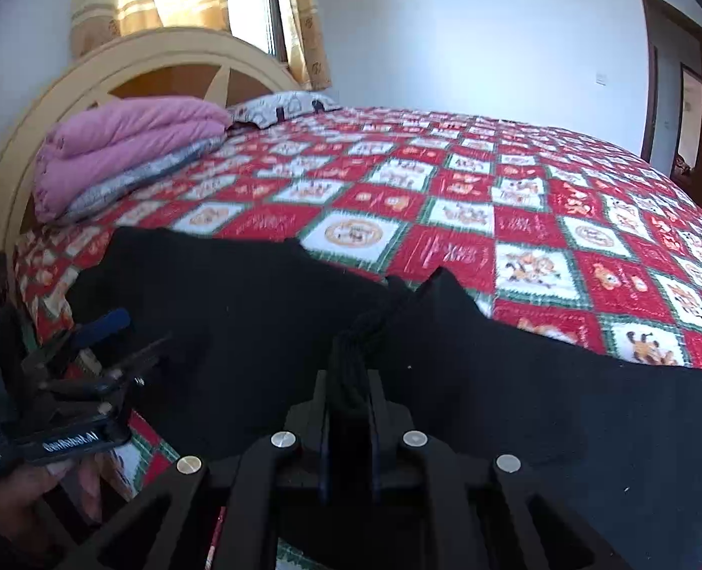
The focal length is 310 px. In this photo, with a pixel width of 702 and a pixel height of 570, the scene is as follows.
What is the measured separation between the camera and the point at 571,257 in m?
0.24

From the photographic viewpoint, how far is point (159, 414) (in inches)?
6.32

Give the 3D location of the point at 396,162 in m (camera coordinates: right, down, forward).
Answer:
(0.077, -0.210, 0.492)

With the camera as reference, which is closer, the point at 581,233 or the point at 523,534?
the point at 523,534

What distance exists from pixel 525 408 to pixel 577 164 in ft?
2.34

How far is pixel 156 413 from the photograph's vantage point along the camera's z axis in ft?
0.53

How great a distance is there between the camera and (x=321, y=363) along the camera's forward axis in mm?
162

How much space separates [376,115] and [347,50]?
1350mm

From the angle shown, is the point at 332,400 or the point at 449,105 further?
the point at 449,105

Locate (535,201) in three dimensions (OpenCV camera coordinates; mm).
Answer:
(252, -116, 356)

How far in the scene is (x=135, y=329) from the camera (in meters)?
0.20

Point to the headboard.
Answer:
[90, 80]

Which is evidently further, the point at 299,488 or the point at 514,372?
the point at 514,372

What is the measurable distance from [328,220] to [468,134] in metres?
0.64

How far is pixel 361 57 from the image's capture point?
1.86 meters

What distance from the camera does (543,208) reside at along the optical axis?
13.35 inches

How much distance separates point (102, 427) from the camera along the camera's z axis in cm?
8.8

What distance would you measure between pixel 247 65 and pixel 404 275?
154.3 centimetres
